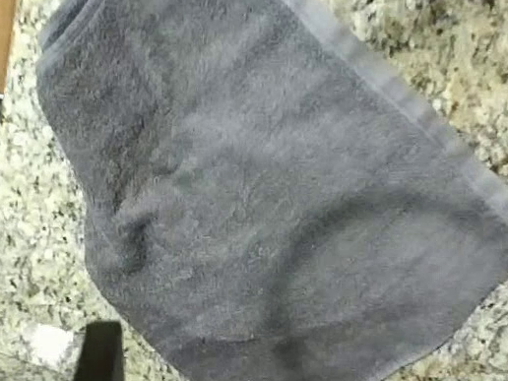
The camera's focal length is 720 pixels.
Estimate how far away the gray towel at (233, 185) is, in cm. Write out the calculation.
Real size ~ 29.7 cm
Opposite edges: (111, 303), (372, 52)
Size in the image = sqrt((372 - 111)**2 + (303 - 52)**2) = 362 px
Depth = focal length * real size / size in the image = 720 * 29.7 / 362 = 59.1 cm
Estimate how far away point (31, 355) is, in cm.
70.5
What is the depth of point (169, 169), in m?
0.575
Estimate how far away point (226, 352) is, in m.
0.636
